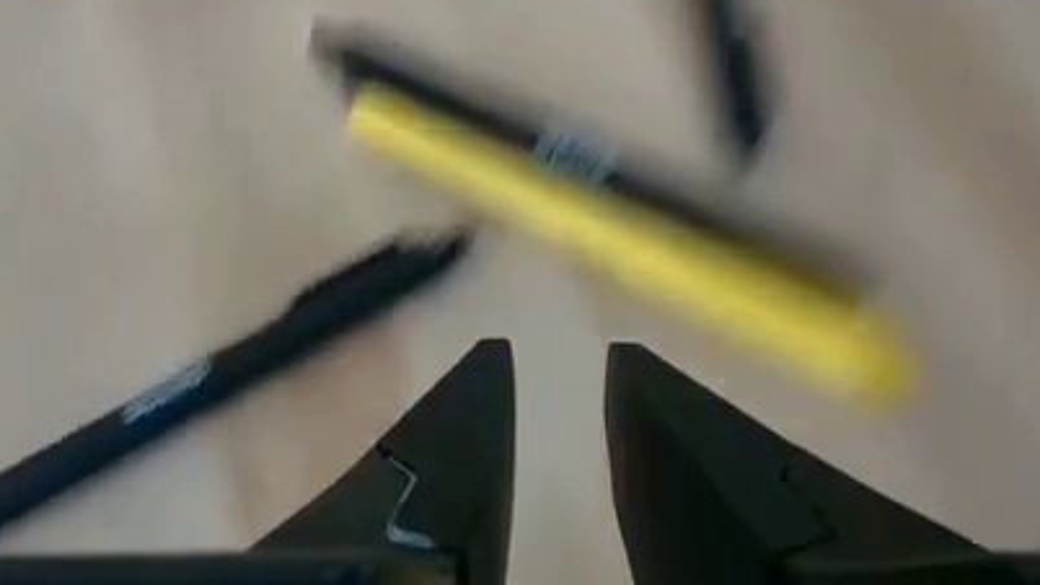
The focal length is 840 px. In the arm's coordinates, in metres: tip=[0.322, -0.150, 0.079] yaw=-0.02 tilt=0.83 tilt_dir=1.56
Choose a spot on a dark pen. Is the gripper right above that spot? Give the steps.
Dark pen: pixel (353, 296)
Spot straight below the gripper: (537, 483)
Offset right in the picture ≈ -0.040 m
Offset up in the picture ≈ 0.039 m
Picture right, in the arm's axes = (cos(yaw), sin(yaw)) = (cos(-0.02), sin(-0.02)) = (1.000, -0.020)
Picture up, in the arm's axes = (-sin(yaw), cos(yaw)) = (0.020, 1.000)
Move = offset right × picture right + offset up × picture up = -0.040 × (1.000, -0.020) + 0.039 × (0.020, 1.000) = (-0.039, 0.040) m
Target = tip + move = (0.322, -0.150) + (-0.039, 0.040) = (0.283, -0.110) m
Distance to move = √((-0.039)² + 0.040²) = 0.056 m
Lined up (within 0.02 m)? 0.056 ≥ 0.02, so no
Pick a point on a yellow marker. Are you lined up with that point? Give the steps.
Yellow marker: pixel (790, 317)
Spot straight below the gripper: (537, 483)
Offset right in the picture ≈ 0.053 m
Offset up in the picture ≈ 0.032 m
Picture right, in the arm's axes = (cos(yaw), sin(yaw)) = (cos(-0.02), sin(-0.02)) = (1.000, -0.020)
Picture up, in the arm's axes = (-sin(yaw), cos(yaw)) = (0.020, 1.000)
Move = offset right × picture right + offset up × picture up = 0.053 × (1.000, -0.020) + 0.032 × (0.020, 1.000) = (0.054, 0.031) m
Target = tip + move = (0.322, -0.150) + (0.054, 0.031) = (0.376, -0.119) m
Distance to move = √(0.054² + 0.031²) = 0.062 m
Lined up (within 0.02 m)? 0.062 ≥ 0.02, so no
